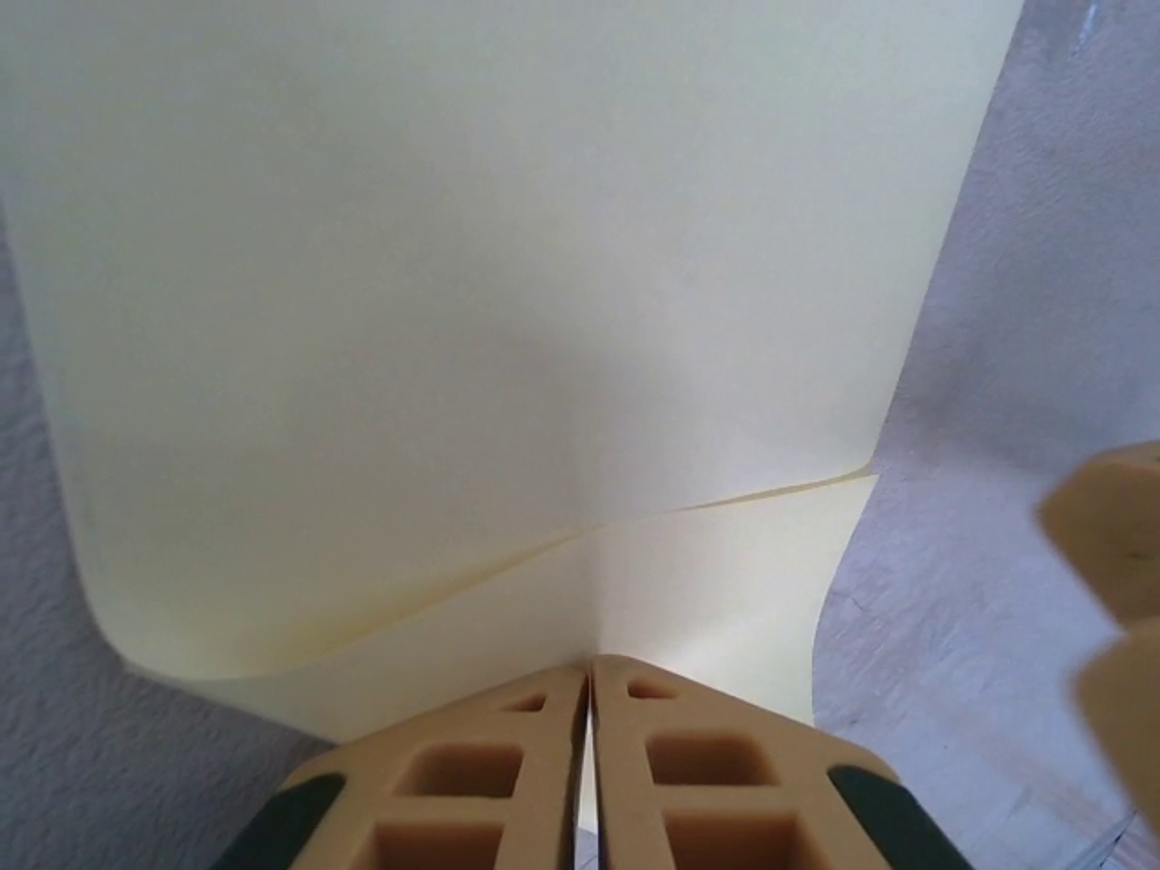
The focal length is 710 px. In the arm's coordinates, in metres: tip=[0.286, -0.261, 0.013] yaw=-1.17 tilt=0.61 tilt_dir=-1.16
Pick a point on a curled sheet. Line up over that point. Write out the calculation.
Curled sheet: pixel (417, 294)
Spot straight below the gripper: (578, 688)
Gap right in the image ≈ -0.017 m
Gap up in the image ≈ 0.056 m
Image right, in the arm's axes = (cos(yaw), sin(yaw)) = (cos(-1.17), sin(-1.17)) = (0.390, -0.921)
Image up, in the arm's axes = (-sin(yaw), cos(yaw)) = (0.921, 0.390)
Move = gap right × image right + gap up × image up = -0.017 × (0.390, -0.921) + 0.056 × (0.921, 0.390) = (0.045, 0.037) m
Target = tip + move = (0.286, -0.261) + (0.045, 0.037) = (0.331, -0.224) m
Length of the move = √(0.045² + 0.037²) = 0.058 m
Lined up before the move (within 0.02 m)? 0.058 ≥ 0.02, so no
